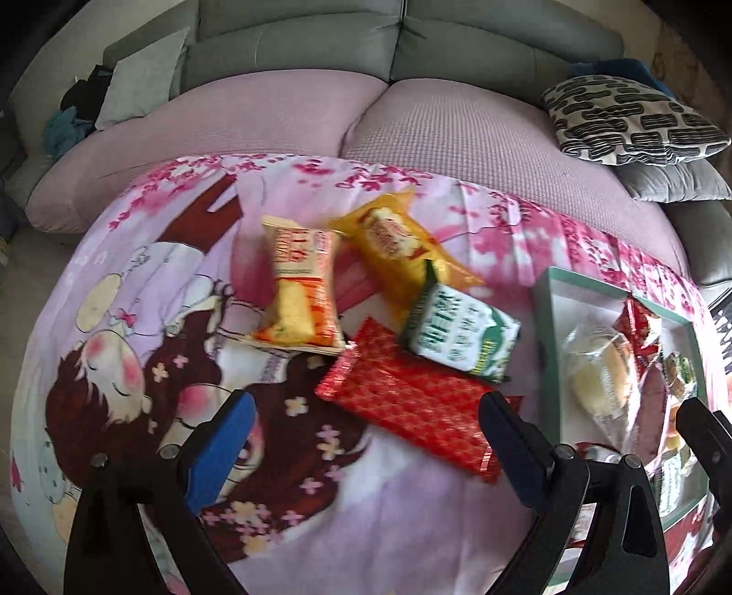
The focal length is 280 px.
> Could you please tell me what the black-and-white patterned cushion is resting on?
On the sofa
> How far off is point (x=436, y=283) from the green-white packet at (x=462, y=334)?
3.2 cm
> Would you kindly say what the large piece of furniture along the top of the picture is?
A sofa
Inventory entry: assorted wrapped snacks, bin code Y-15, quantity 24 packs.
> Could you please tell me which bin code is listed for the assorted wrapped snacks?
The bin code listed is Y-15.
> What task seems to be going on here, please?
Sorting snack packets into a tray
